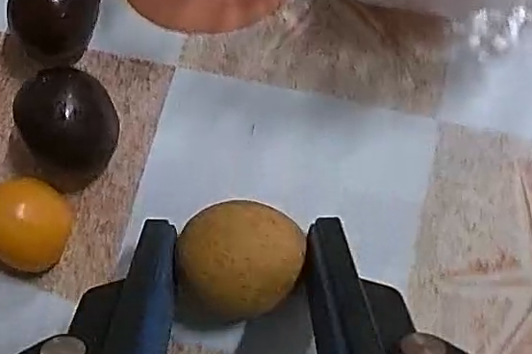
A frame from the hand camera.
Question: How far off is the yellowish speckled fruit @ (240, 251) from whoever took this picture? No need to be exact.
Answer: 11 cm

